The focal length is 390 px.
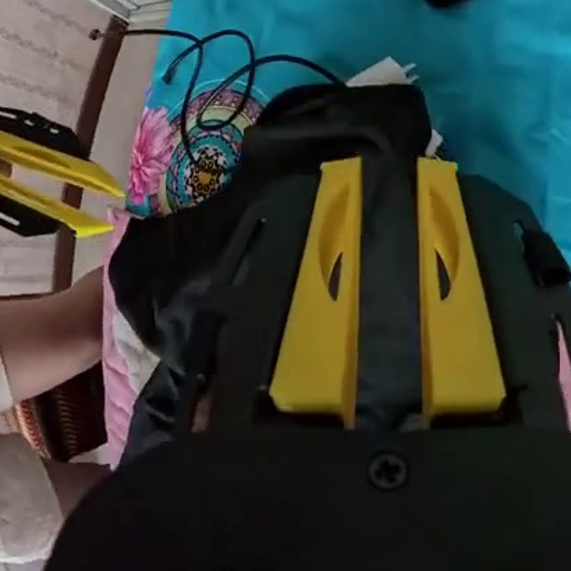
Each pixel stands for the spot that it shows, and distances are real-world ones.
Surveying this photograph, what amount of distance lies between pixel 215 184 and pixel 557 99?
416mm

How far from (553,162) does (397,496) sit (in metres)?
0.38

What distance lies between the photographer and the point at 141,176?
1.864 ft

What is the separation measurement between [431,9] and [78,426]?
1114mm

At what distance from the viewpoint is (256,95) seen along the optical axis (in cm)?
45.7

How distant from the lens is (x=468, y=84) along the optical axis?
0.34 meters

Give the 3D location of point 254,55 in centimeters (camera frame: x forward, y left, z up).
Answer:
(45.2, 5.4, 29.0)

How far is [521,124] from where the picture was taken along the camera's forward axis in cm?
31.6

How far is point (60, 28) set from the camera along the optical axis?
1.25m

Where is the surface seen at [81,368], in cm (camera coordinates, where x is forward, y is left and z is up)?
(81.2, 43.5, -19.3)

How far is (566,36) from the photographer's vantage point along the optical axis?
27.2 cm

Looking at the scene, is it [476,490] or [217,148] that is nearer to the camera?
[476,490]

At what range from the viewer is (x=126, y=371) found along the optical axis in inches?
24.47

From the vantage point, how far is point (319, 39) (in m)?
0.41

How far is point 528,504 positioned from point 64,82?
1843 millimetres

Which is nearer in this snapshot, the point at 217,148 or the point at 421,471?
the point at 421,471

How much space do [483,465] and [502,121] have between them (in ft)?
1.26

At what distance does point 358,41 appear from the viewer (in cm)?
38.6

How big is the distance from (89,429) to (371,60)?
102.4cm

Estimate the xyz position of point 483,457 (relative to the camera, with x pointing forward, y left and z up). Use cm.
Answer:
(5.0, -2.6, -2.6)
